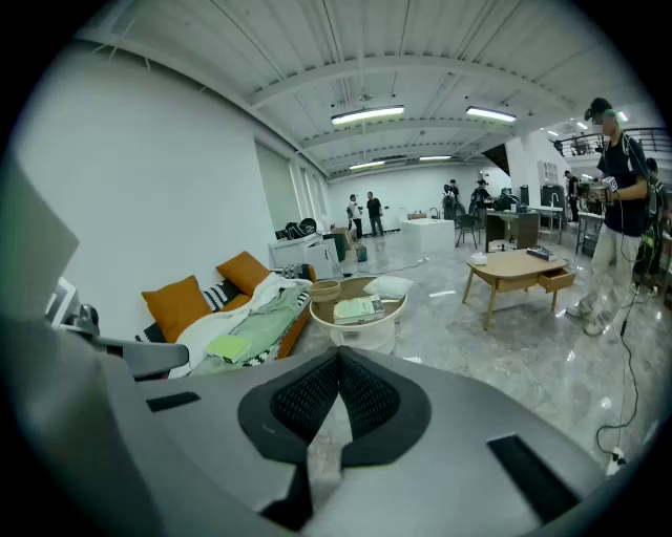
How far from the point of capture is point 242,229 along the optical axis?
4.980ft

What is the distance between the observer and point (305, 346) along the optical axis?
1229mm

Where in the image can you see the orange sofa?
[177, 305]

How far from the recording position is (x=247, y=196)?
63.89 inches

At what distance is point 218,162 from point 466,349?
2.67 meters

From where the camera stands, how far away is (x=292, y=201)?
330.5cm

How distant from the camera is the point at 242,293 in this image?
1.26 metres

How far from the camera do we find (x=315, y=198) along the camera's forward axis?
4727 millimetres

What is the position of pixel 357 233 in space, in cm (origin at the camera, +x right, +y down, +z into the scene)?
(60.5, -125.4, 544.3)

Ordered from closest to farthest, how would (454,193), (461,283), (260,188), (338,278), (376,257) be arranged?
1. (461,283)
2. (260,188)
3. (338,278)
4. (376,257)
5. (454,193)

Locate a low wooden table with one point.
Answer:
(520,274)

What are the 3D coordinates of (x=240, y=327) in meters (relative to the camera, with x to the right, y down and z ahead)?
(-0.648, 0.385, 0.896)

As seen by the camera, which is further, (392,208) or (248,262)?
(392,208)

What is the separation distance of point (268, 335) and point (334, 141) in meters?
4.08

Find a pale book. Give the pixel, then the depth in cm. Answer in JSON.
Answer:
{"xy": [357, 309], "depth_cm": 76.5}

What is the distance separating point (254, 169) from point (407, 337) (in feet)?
8.51

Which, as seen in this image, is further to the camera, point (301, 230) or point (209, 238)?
point (301, 230)

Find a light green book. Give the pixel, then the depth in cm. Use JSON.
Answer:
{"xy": [227, 347], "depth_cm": 65.5}

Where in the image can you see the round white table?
[361, 334]

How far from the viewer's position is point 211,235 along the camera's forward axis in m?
1.14

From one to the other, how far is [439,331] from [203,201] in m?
2.22

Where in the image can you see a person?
(618, 209)

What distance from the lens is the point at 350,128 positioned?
9.401ft
